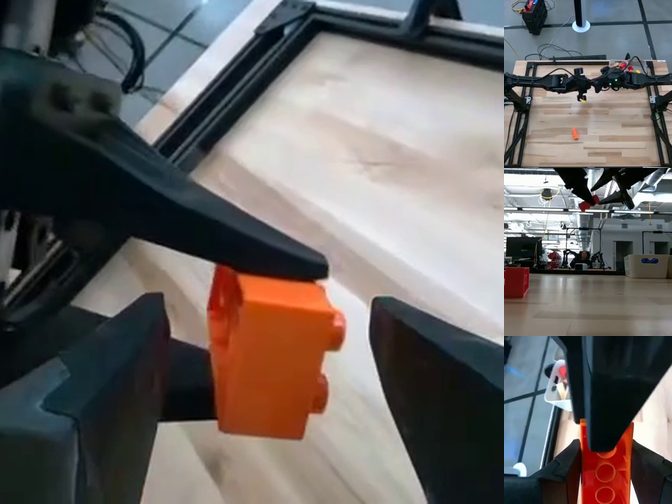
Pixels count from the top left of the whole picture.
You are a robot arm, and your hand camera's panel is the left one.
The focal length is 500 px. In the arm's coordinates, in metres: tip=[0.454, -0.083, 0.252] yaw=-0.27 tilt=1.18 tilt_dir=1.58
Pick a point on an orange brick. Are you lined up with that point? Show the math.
Orange brick: at (275, 351)
Where the gripper would land if lowered vertically: (273, 313)
Gap right in the picture ≈ -0.004 m
Gap up in the picture ≈ -0.005 m
Picture right, in the arm's axes = (cos(yaw), sin(yaw)) = (cos(-0.27), sin(-0.27)) = (0.964, -0.267)
Picture up, in the arm's axes = (-sin(yaw), cos(yaw)) = (0.267, 0.964)
Move = gap right · picture right + gap up · picture up = -0.004 · (0.964, -0.267) + (-0.005) · (0.267, 0.964) = (-0.005, -0.004) m
Target = tip + move = (0.454, -0.083) + (-0.005, -0.004) = (0.449, -0.087) m
Distance to move = √((-0.005)² + (-0.004)²) = 0.006 m
Lined up (within 0.02 m)? 0.006 < 0.02, so yes
